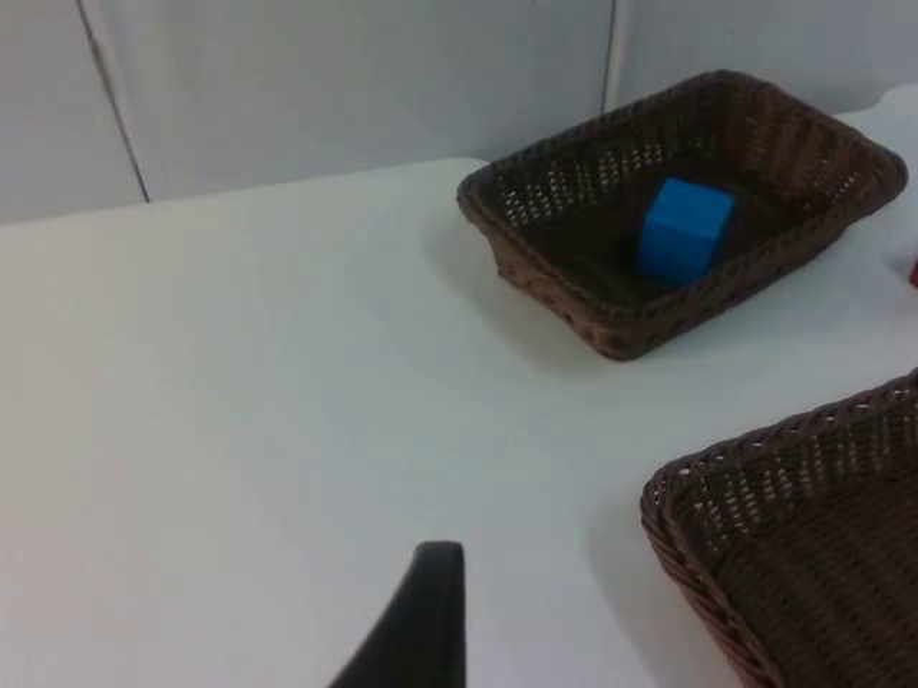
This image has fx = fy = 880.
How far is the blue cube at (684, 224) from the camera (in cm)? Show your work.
True size: about 7.2 cm
Edges: (663, 283), (699, 185)
Size in the image = sqrt((699 - 663)^2 + (283 - 185)^2) = 104 px
Distance from the camera = focal length * true size / size in the image = 880 * 7.2 / 104 = 60.9 cm
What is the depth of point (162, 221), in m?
0.721
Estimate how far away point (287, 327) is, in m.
0.633
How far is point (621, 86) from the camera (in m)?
0.765
